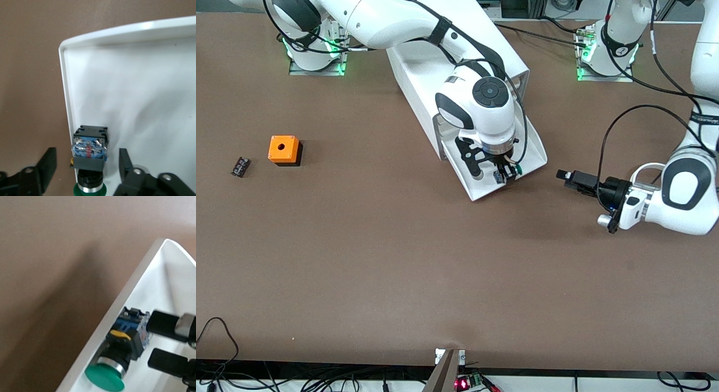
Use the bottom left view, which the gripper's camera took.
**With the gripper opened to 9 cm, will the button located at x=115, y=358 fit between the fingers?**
yep

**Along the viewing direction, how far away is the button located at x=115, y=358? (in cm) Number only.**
29

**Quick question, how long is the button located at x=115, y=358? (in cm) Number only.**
8

